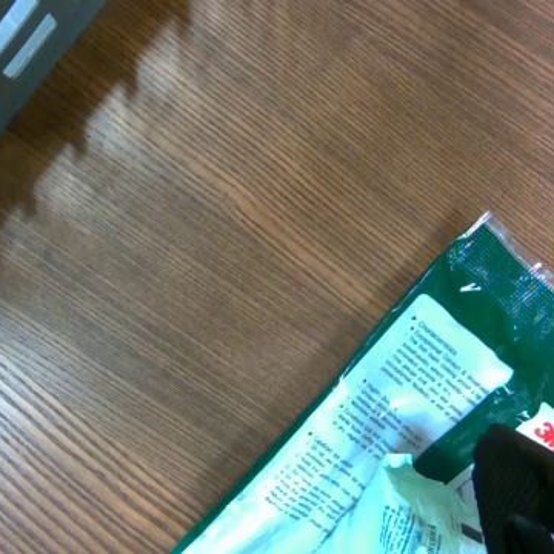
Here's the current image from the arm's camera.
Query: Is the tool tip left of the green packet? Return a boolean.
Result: true
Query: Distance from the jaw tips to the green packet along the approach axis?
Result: 114 millimetres
